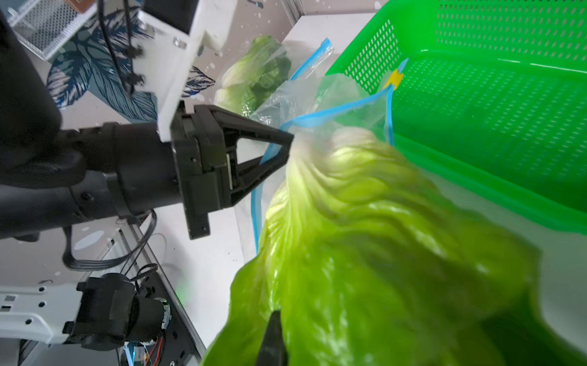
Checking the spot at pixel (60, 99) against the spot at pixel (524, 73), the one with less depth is the spot at pixel (524, 73).
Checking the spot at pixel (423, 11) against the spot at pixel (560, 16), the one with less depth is the spot at pixel (560, 16).
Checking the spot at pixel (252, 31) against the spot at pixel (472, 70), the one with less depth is the spot at pixel (472, 70).
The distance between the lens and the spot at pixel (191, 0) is 0.134 m.
